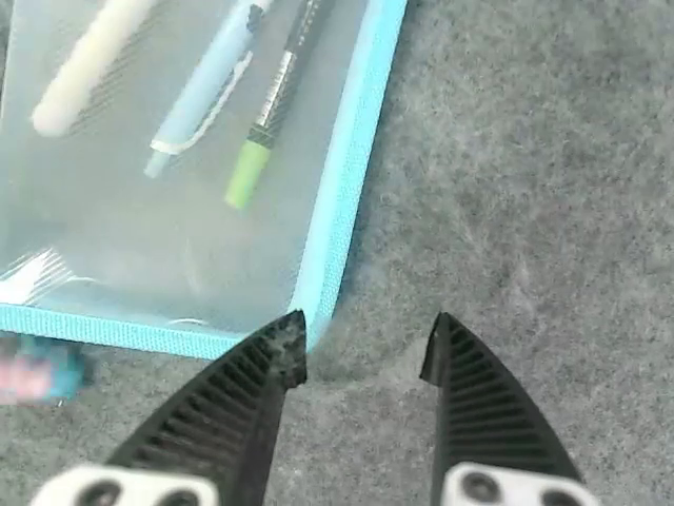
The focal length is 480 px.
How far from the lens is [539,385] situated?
223 mm

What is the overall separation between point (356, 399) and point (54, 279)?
135 millimetres

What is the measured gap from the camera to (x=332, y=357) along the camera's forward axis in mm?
210

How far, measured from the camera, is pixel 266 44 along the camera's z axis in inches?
7.39

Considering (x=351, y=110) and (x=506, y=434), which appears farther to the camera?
(x=351, y=110)

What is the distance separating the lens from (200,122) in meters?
0.189

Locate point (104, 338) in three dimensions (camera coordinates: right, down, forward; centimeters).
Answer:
(-8.3, 3.3, 17.6)

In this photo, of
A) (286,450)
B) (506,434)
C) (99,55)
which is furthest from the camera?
(286,450)

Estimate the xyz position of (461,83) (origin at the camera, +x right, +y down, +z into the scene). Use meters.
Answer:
(0.054, -0.068, 0.198)

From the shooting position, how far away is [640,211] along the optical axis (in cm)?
21.6

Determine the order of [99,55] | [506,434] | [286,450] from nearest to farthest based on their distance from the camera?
[506,434] → [99,55] → [286,450]

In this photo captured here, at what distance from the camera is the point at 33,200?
0.610 ft

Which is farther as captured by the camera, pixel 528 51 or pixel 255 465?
pixel 528 51

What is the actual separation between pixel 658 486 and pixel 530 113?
0.200m

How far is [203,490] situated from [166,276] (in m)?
0.135

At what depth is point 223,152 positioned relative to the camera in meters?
0.192

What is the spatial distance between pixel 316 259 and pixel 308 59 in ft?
0.262

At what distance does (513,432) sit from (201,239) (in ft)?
0.470

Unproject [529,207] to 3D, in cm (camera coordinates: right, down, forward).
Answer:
(8.6, -1.8, 21.0)

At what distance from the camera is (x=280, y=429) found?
0.211 meters

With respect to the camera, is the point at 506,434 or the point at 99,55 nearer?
the point at 506,434

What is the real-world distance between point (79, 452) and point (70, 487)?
157mm

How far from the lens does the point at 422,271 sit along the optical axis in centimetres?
20.9
